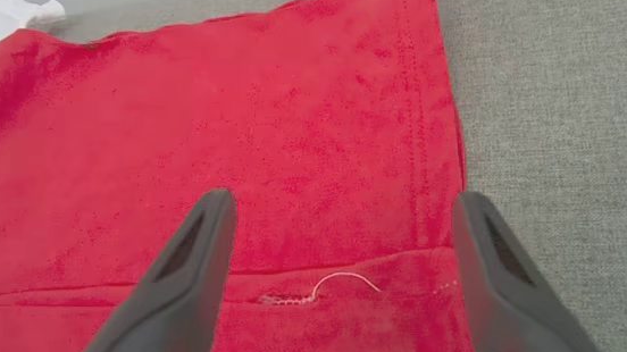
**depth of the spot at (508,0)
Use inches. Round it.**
10 in

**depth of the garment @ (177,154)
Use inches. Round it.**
10 in

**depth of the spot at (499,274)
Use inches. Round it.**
3 in

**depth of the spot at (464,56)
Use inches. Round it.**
10 in

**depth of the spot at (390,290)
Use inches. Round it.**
8 in

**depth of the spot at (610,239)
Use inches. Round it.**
7 in

